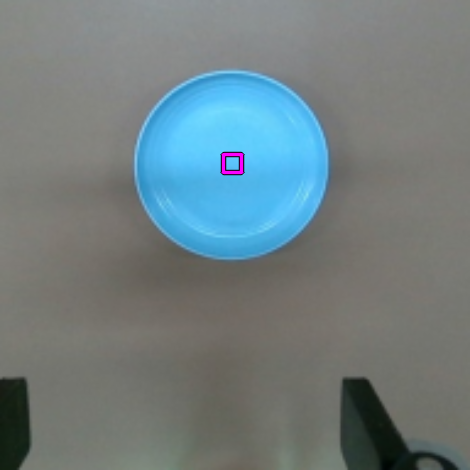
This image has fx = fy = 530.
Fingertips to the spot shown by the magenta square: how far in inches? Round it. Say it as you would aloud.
Sixteen inches.

